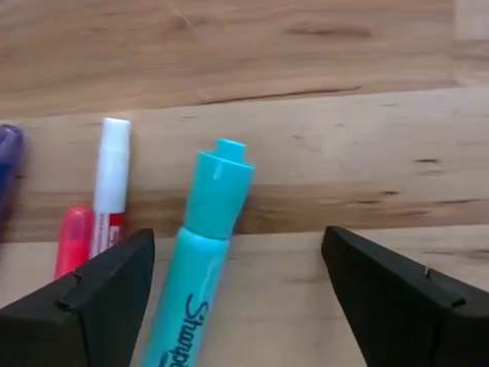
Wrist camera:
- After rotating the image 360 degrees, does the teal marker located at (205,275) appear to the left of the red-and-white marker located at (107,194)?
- No.
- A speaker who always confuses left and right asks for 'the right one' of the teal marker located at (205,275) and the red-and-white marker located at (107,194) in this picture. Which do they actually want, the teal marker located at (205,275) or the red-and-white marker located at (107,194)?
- The red-and-white marker.
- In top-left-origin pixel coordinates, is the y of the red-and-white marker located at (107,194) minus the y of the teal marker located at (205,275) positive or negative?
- Negative.
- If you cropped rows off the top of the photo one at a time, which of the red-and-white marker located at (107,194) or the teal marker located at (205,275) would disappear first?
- The red-and-white marker.
